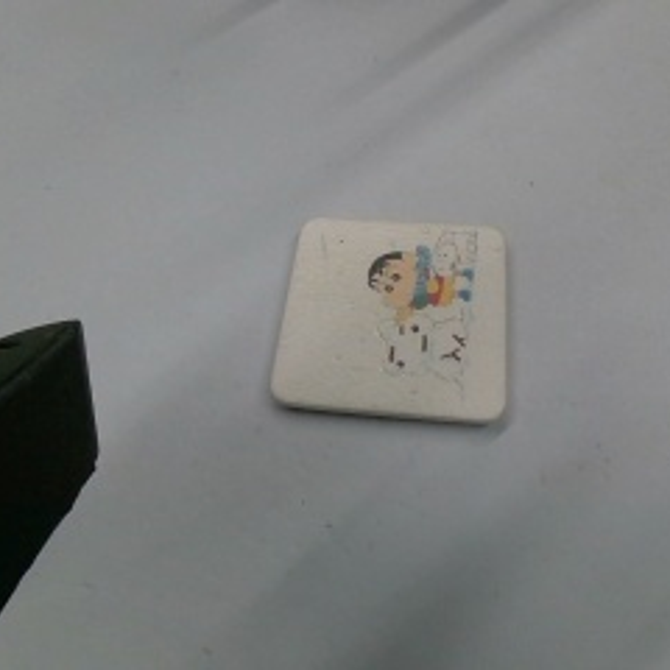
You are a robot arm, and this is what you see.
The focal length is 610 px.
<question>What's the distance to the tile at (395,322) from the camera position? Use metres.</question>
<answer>Its depth is about 0.16 m.</answer>
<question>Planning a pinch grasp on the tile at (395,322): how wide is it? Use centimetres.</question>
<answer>Best guess: 6 cm.</answer>
